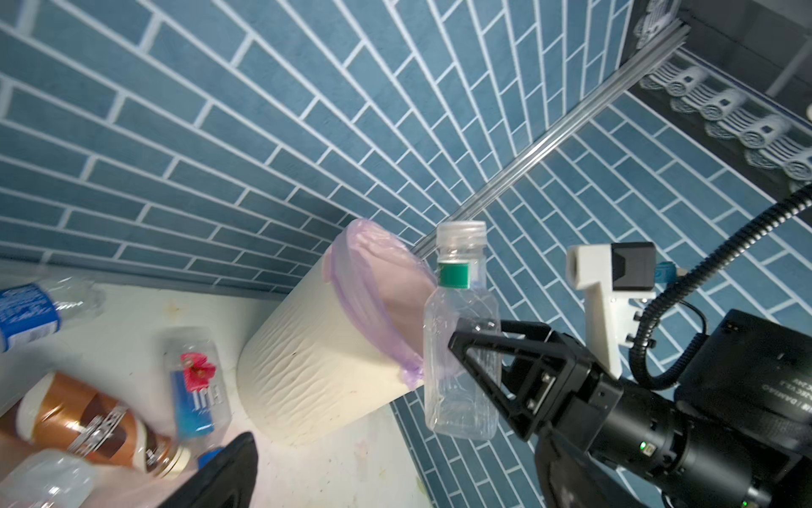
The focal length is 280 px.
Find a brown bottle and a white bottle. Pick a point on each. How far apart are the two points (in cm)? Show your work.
Brown bottle: pixel (66, 417), depth ≈ 27.1 cm
White bottle: pixel (461, 305), depth ≈ 21.8 cm
Offset in the image plane ≈ 38.0 cm
Depth offset = 27.1 - 21.8 = 5.3 cm
Total distance = √(offset in the image plane² + depth offset²) = √(38.0² + 5.3²) = 38.4 cm
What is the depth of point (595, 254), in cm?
18.6
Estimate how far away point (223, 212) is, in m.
0.444
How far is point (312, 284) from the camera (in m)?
0.402
